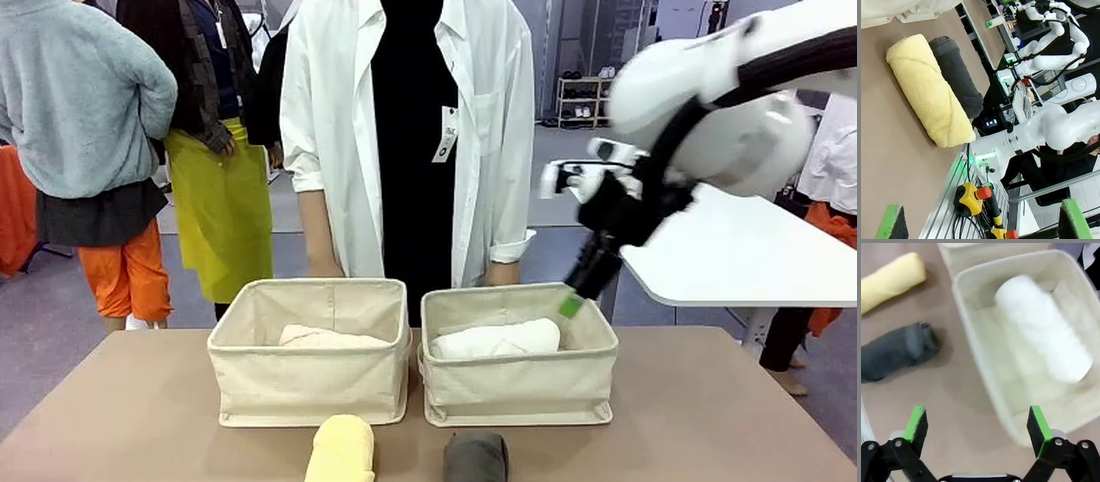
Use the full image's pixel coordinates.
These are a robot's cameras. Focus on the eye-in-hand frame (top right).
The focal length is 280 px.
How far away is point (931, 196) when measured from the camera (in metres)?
0.446

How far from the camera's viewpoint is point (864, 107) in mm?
373

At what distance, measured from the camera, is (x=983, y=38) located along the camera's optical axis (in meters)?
2.120

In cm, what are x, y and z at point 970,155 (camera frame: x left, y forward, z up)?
(3.8, 104.2, -13.3)

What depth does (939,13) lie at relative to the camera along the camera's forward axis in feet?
2.615

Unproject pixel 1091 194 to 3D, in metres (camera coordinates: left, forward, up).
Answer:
(-1.330, 3.056, -0.886)

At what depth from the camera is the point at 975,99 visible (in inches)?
25.75

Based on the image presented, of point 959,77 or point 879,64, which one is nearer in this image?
point 879,64

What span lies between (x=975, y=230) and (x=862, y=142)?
2.025ft

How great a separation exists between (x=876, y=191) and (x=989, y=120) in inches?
93.79

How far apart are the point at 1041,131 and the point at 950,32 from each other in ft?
1.575

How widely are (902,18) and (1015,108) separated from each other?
1745 mm

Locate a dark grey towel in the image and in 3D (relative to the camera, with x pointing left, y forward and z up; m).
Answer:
(957,74), at (0.053, 0.631, 0.102)

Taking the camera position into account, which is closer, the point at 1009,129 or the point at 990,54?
the point at 1009,129

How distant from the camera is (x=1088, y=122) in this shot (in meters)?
0.916

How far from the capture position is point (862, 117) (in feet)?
1.193

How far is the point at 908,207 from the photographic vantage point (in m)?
0.379

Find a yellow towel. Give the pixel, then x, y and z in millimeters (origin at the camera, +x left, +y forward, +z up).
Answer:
(929, 89), at (87, 474, 52)
